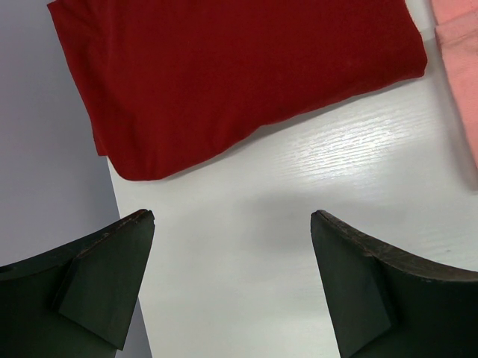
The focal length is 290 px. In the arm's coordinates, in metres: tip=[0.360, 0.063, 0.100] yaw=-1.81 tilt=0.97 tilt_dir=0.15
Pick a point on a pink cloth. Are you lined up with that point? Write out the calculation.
Pink cloth: at (457, 15)
Where the gripper would land if lowered straight down: (287, 202)
Gap right in the picture ≈ 0.105 m
Gap up in the picture ≈ 0.111 m
Picture right, in the arm's axes = (cos(yaw), sin(yaw)) = (cos(-1.81), sin(-1.81)) = (-0.237, -0.972)
Picture up, in the arm's axes = (-sin(yaw), cos(yaw)) = (0.972, -0.237)
Move = gap right × picture right + gap up × picture up = 0.105 × (-0.237, -0.972) + 0.111 × (0.972, -0.237) = (0.083, -0.128) m
Target = tip + move = (0.360, 0.063) + (0.083, -0.128) = (0.443, -0.065) m
Length of the move = √(0.083² + (-0.128)²) = 0.153 m
Lined up (within 0.02 m)? 0.153 ≥ 0.02, so no
